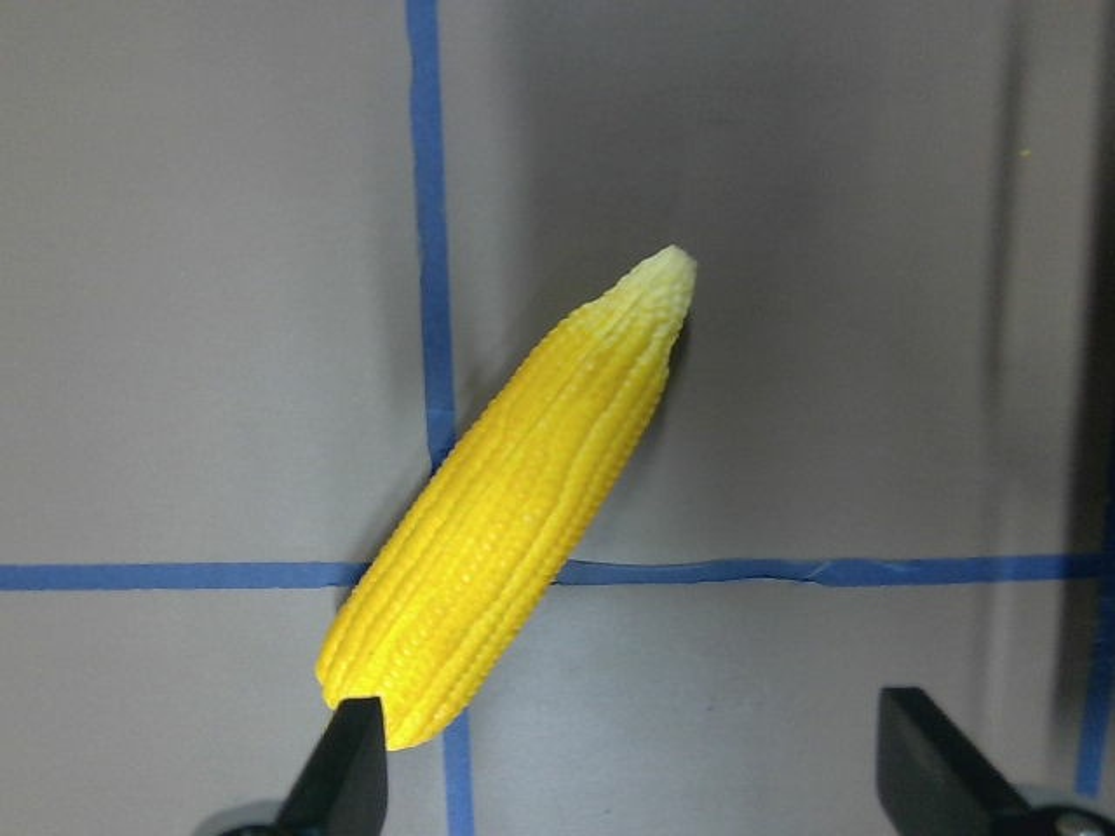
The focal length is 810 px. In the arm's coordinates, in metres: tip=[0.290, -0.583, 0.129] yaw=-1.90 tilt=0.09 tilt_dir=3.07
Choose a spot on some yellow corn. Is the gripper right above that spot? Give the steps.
Yellow corn: at (514, 507)
Going straight down, the gripper lands at: (593, 539)
Error right in the picture ~ -0.024 m
Error up in the picture ~ 0.016 m
Picture right, in the arm's axes = (cos(yaw), sin(yaw)) = (cos(-1.90), sin(-1.90)) = (-0.323, -0.946)
Picture up, in the arm's axes = (-sin(yaw), cos(yaw)) = (0.946, -0.323)
Move = error right * picture right + error up * picture up = -0.024 * (-0.323, -0.946) + 0.016 * (0.946, -0.323) = (0.023, 0.018) m
Goal = tip + move = (0.290, -0.583) + (0.023, 0.018) = (0.313, -0.565) m
Distance to move = sqrt(0.023**2 + 0.018**2) = 0.029 m
Lined up (within 0.02 m)? 0.029 >= 0.02, so no
